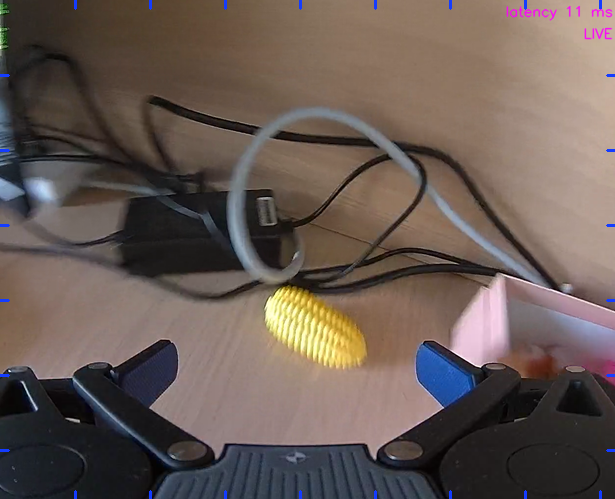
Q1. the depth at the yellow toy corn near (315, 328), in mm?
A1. 204 mm

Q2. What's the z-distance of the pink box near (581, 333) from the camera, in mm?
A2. 185 mm

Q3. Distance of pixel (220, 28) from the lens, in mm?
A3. 205 mm

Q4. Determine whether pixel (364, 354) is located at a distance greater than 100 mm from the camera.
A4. Yes

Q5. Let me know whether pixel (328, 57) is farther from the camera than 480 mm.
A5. No

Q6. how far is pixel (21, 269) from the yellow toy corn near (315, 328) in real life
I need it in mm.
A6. 232 mm

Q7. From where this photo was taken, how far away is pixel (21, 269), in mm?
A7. 227 mm

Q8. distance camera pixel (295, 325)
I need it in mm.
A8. 206 mm

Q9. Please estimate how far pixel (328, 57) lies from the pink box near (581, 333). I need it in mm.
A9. 235 mm

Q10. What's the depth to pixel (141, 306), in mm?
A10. 223 mm

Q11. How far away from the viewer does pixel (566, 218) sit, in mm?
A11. 204 mm

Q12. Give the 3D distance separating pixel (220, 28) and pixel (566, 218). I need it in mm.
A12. 261 mm

